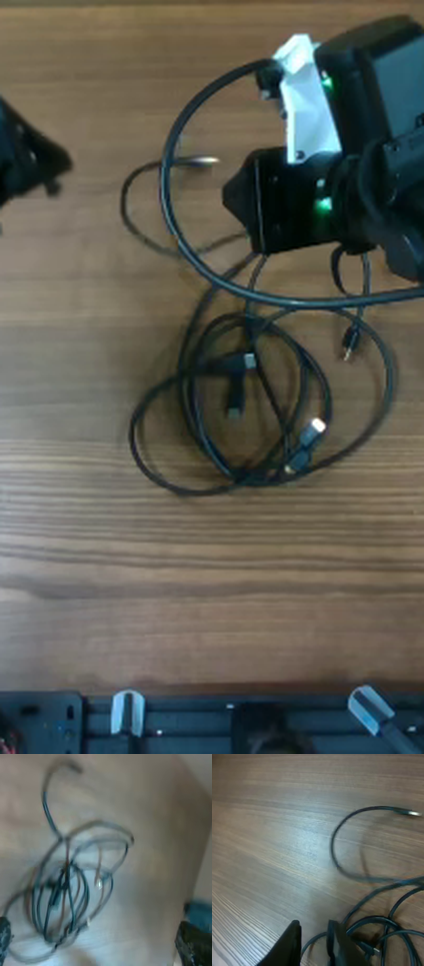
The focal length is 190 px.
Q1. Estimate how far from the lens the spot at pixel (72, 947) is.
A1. 44 centimetres

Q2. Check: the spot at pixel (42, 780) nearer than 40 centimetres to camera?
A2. yes

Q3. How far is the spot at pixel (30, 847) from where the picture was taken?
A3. 33 centimetres

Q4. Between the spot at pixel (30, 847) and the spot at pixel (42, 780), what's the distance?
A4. 12 centimetres

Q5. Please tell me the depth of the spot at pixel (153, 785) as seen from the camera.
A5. 54 centimetres

